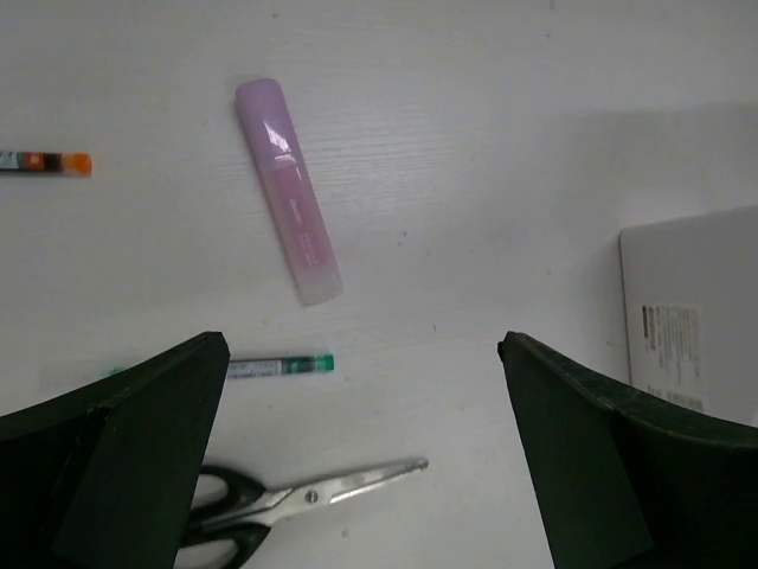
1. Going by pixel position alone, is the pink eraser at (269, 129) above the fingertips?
yes
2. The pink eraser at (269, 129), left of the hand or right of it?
left
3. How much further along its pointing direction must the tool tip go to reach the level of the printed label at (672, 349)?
6.9 cm
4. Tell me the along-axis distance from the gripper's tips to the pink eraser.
13.5 cm
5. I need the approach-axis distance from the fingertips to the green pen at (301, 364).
4.7 cm
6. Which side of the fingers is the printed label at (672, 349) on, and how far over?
18.6 cm to the right
